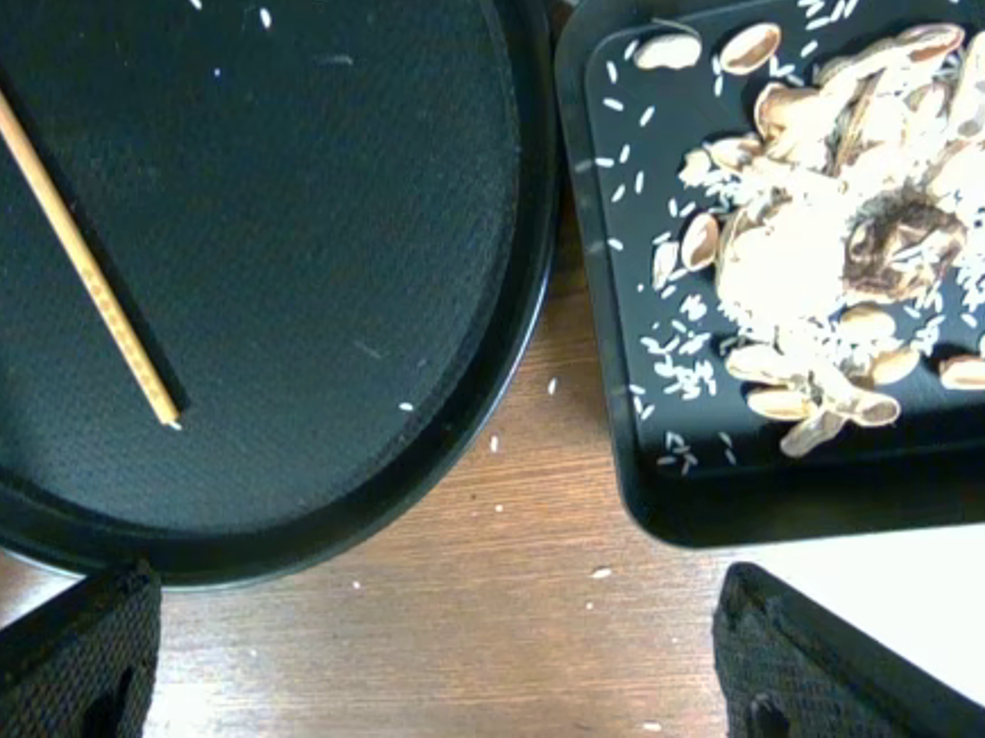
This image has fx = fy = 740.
In the wrist camera image, what side-to-side and up-down translation aligns the tool tip with the wooden chopstick at column 35, row 175 in centimetres? Roughly is fine. Number only. Count left and down as positive.

+17, +0

How much distance separates the camera from the wooden chopstick at column 35, row 175 in centimetres? Roughly is fine. Number only.

30

